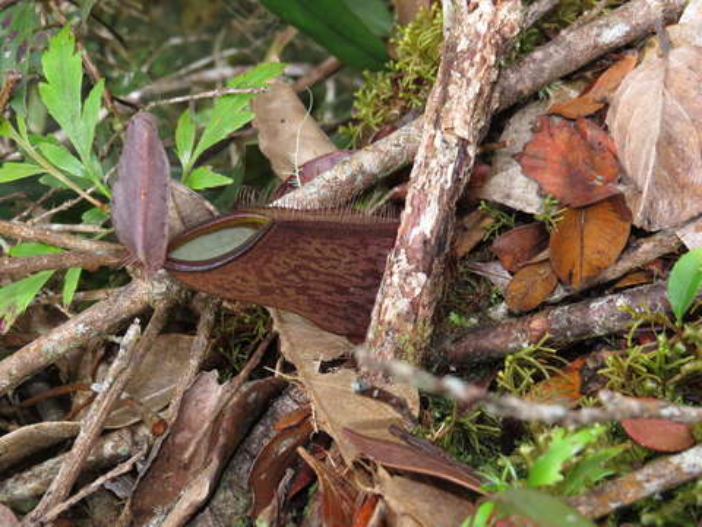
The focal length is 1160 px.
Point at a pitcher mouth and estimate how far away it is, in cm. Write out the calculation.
Location: (215, 242)
Opposite edges: (164, 262), (272, 220)
Size in pixels = sqrt((272 - 164)**2 + (262 - 220)**2) = 116 px
True size ~ 3.6 cm
Distance = focal length * true size / size in pixels = 1160 * 3.6 / 116 = 36.0 cm
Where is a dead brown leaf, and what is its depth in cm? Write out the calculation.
Location: (337, 384)
Opposite edges: (272, 309), (395, 441)
Size in pixels = sqrt((395 - 272)**2 + (441 - 309)**2) = 180 px
True size ~ 5.6 cm
Distance = focal length * true size / size in pixels = 1160 * 5.6 / 180 = 36.1 cm
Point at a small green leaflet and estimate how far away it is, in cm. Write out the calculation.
Location: (70, 97)
Opposite edges: (54, 35), (101, 188)
Size in pixels = sqrt((101 - 54)**2 + (188 - 35)**2) = 160 px
True size ~ 5.5 cm
Distance = focal length * true size / size in pixels = 1160 * 5.5 / 160 = 39.9 cm
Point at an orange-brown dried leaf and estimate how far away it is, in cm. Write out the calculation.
Location: (571, 160)
Opposite edges: (531, 139), (617, 191)
Size in pixels = sqrt((617 - 531)**2 + (191 - 139)**2) = 100 px
True size ~ 3.3 cm
Distance = focal length * true size / size in pixels = 1160 * 3.3 / 100 = 38.3 cm
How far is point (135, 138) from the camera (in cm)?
34.6
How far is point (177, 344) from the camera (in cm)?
41.6
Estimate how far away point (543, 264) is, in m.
0.38
